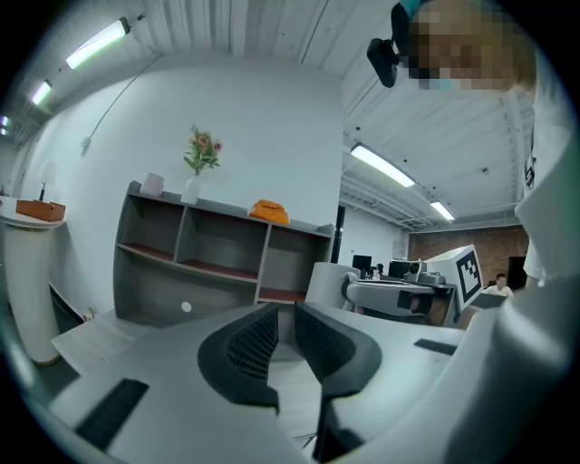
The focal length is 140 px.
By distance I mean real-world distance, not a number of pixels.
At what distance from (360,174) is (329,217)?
234.7 cm

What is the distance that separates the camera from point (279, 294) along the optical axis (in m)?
0.538

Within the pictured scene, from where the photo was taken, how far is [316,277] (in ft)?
0.615

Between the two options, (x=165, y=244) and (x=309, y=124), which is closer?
(x=165, y=244)

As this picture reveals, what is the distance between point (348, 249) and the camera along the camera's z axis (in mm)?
3352

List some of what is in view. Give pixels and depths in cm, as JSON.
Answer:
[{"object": "shelf", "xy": [163, 223], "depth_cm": 48.8}]

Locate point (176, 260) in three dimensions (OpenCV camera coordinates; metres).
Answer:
(-0.404, 0.100, 0.397)

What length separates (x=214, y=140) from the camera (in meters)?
0.425

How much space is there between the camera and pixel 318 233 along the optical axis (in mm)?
535

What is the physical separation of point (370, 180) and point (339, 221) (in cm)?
129.8

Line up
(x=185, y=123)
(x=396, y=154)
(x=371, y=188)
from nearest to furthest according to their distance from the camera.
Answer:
(x=185, y=123), (x=396, y=154), (x=371, y=188)

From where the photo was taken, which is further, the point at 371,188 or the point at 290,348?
the point at 371,188

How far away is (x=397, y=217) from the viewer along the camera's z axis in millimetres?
3597

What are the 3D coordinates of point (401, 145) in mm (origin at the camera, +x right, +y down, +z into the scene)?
(1647, -1287, 1487)

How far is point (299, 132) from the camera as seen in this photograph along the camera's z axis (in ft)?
2.307

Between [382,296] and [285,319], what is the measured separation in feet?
1.901

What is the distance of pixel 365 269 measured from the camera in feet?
8.174

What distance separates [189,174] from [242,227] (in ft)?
1.222
